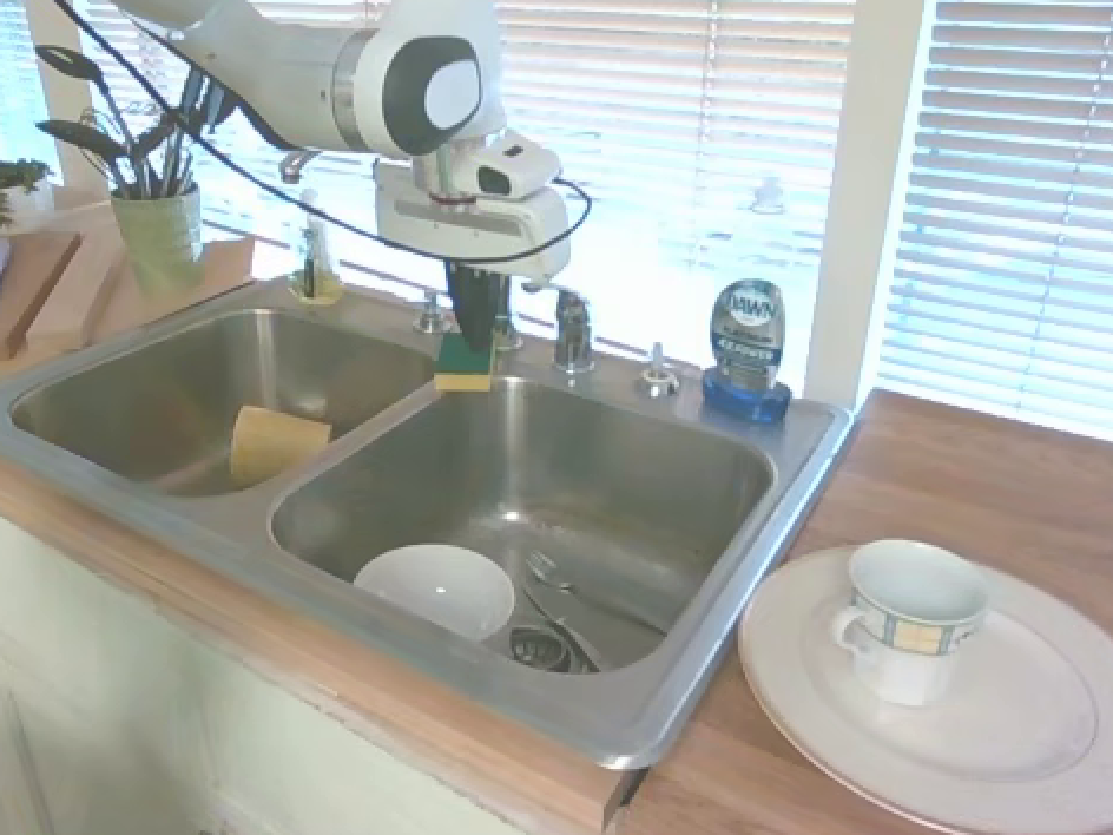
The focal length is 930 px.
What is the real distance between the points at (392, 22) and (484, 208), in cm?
17.0
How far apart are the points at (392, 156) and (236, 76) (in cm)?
12.6
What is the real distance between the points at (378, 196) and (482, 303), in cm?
13.9
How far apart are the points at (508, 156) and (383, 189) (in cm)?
14.3
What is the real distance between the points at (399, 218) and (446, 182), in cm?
10.1
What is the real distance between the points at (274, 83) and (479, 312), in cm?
27.9
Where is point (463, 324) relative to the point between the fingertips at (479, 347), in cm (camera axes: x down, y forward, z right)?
-2.2, -1.8, -1.6
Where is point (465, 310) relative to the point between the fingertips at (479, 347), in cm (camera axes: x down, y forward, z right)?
-3.5, -2.9, -1.4
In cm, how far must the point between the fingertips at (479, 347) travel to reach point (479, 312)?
5.1
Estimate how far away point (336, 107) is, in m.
0.67
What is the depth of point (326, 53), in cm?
67.8
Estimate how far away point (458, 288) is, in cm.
86.4
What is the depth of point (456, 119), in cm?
69.3
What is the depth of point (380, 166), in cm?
86.4
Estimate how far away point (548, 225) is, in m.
0.77
